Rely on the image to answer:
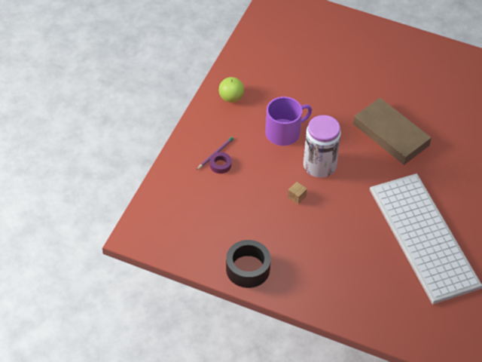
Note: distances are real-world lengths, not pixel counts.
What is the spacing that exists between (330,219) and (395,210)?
161mm

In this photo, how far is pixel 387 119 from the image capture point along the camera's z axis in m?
3.149

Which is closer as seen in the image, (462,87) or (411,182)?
(411,182)

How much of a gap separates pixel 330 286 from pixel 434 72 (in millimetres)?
759

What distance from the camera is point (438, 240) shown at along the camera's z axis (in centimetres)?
294.0

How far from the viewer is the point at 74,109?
4.039m

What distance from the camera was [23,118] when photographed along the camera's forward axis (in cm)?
401.1

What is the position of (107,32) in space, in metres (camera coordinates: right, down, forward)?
(-0.468, -0.521, 4.261)

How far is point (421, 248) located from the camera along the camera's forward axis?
292.4 cm

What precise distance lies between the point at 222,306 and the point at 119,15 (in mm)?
1259

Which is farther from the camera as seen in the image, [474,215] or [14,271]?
[14,271]

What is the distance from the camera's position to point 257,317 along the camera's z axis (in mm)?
3564

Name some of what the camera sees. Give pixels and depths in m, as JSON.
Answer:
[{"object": "block", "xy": [297, 193], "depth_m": 2.998}]

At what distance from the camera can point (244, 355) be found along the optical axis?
348.5 centimetres

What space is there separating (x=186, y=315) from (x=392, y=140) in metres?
0.868

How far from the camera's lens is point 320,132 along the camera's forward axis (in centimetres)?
296.2

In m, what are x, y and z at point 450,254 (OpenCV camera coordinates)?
(0.503, 0.176, 2.916)

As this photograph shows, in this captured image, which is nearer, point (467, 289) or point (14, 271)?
point (467, 289)
